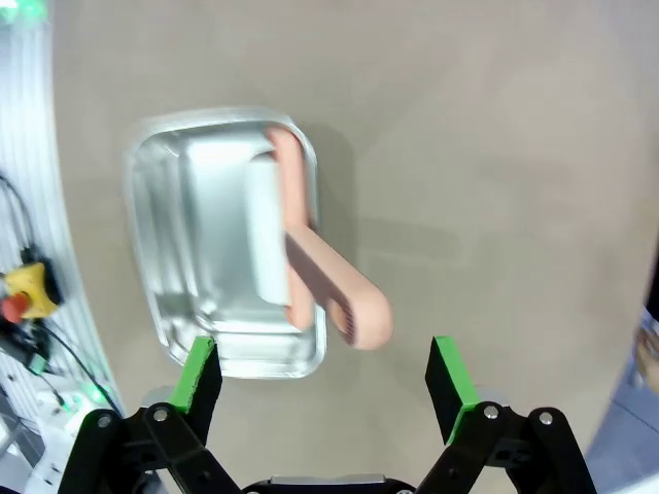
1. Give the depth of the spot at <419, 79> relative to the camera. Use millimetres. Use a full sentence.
Seen from the camera, the spot at <419, 79> lies at a depth of 253 mm.
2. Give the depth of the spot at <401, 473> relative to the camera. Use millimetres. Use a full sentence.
Seen from the camera, the spot at <401, 473> lies at a depth of 387 mm.
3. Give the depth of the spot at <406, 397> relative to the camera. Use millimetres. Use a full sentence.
Seen from the camera, the spot at <406, 397> lies at a depth of 347 mm.
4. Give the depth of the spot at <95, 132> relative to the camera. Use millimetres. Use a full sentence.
Seen from the camera, the spot at <95, 132> lies at a depth of 268 mm.
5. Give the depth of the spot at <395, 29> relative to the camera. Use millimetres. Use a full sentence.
Seen from the camera, the spot at <395, 29> lies at a depth of 240 mm.
